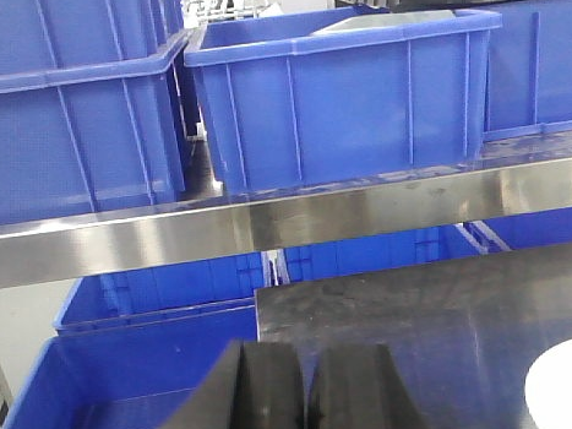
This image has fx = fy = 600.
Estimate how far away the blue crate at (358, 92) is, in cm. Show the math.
Real span ≈ 31.6 cm
Endpoints: (203, 111), (484, 78)
Span in pixels = √((484 − 203)² + (111 − 78)²) = 283 px
Distance = focal length × real span ÷ span in pixels = 600 × 31.6 ÷ 283 = 67.0 cm
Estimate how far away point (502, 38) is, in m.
0.766
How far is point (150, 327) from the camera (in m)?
1.141
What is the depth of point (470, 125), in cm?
70.2
